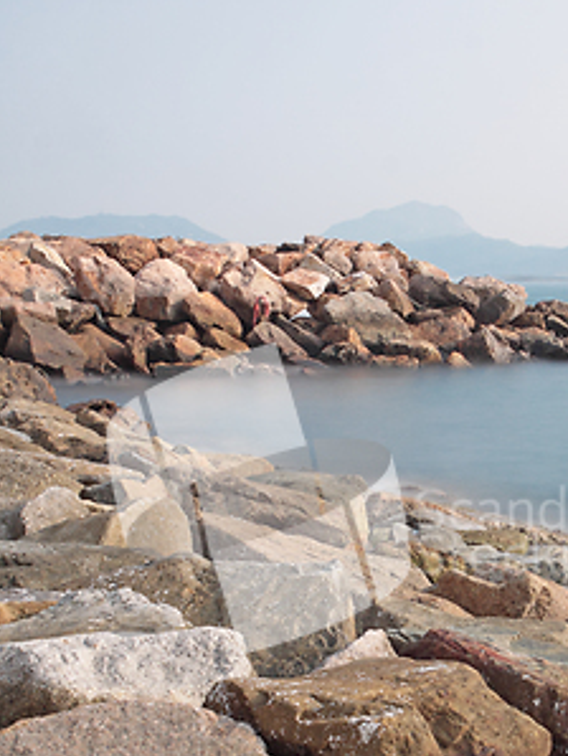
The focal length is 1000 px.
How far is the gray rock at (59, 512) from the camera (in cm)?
493.0
